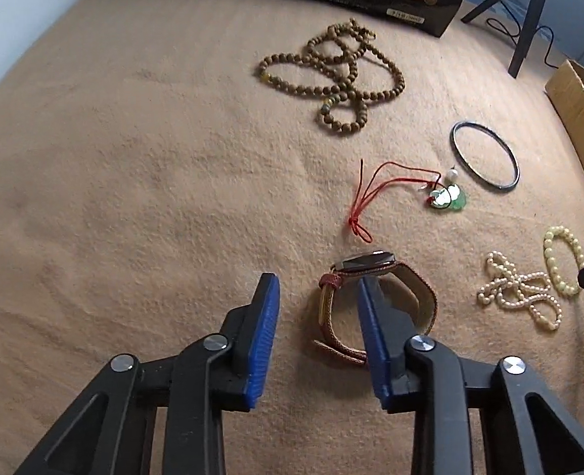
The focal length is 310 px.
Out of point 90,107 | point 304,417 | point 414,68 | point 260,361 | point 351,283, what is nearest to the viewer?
point 260,361

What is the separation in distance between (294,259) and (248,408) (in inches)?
3.77

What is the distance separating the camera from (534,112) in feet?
0.842

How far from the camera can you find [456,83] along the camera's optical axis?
9.71 inches

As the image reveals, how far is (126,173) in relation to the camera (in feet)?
0.544

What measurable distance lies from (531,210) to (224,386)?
246 mm

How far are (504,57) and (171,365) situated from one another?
0.495 m

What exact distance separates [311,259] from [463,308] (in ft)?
0.310

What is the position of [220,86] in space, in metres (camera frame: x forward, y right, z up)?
(0.201, -0.053, 0.106)

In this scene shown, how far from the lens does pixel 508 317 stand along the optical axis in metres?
0.157

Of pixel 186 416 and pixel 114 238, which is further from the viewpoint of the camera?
pixel 114 238

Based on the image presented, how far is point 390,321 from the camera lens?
8.9cm

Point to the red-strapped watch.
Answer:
[380, 278]

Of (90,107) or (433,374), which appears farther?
(90,107)

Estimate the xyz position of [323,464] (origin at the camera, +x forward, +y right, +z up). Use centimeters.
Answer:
(12.2, 1.2, -11.1)

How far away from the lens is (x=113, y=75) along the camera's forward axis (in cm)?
19.5

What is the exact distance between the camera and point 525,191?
0.201 meters

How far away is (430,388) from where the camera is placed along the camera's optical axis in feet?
0.202
